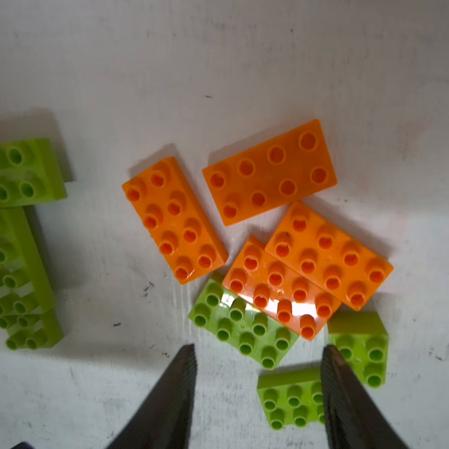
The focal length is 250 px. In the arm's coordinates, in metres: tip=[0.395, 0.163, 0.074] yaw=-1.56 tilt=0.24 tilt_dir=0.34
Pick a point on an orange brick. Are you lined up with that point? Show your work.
Orange brick: at (270, 285)
Spot straight below the gripper: (264, 291)
Offset right in the image ≈ 0.003 m
Offset up in the image ≈ 0.002 m
Image right, in the arm's axes = (cos(yaw), sin(yaw)) = (cos(-1.56), sin(-1.56)) = (0.011, -1.000)
Image up, in the arm's axes = (-sin(yaw), cos(yaw)) = (1.000, 0.011)
Move = offset right · image right + offset up · image up = 0.003 · (0.011, -1.000) + 0.002 · (1.000, 0.011) = (0.002, -0.003) m
Target = tip + move = (0.395, 0.163) + (0.002, -0.003) = (0.397, 0.160) m
Length of the move = √(0.002² + (-0.003)²) = 0.004 m
Lined up (within 0.02 m)? 0.004 < 0.02, so yes
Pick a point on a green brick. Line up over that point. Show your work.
Green brick: at (222, 313)
Spot straight below the gripper: (264, 291)
Offset right in the image ≈ -0.026 m
Offset up in the image ≈ -0.018 m
Image right, in the arm's axes = (cos(yaw), sin(yaw)) = (cos(-1.56), sin(-1.56)) = (0.011, -1.000)
Image up, in the arm's axes = (-sin(yaw), cos(yaw)) = (1.000, 0.011)
Move = offset right · image right + offset up · image up = -0.026 · (0.011, -1.000) + (-0.018) · (1.000, 0.011) = (-0.018, 0.026) m
Target = tip + move = (0.395, 0.163) + (-0.018, 0.026) = (0.377, 0.189) m
Length of the move = √((-0.018)² + 0.026²) = 0.032 m
Lined up already (within 0.02 m)? 0.032 ≥ 0.02, so no
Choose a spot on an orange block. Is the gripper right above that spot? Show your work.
Orange block: at (277, 172)
Spot straight below the gripper: (264, 291)
Offset right in the image ≈ 0.007 m
Offset up in the image ≈ 0.064 m
Image right, in the arm's axes = (cos(yaw), sin(yaw)) = (cos(-1.56), sin(-1.56)) = (0.011, -1.000)
Image up, in the arm's axes = (-sin(yaw), cos(yaw)) = (1.000, 0.011)
Move = offset right · image right + offset up · image up = 0.007 · (0.011, -1.000) + 0.064 · (1.000, 0.011) = (0.064, -0.006) m
Target = tip + move = (0.395, 0.163) + (0.064, -0.006) = (0.459, 0.157) m
Length of the move = √(0.064² + (-0.006)²) = 0.064 m
Lined up (within 0.02 m)? 0.064 ≥ 0.02, so no
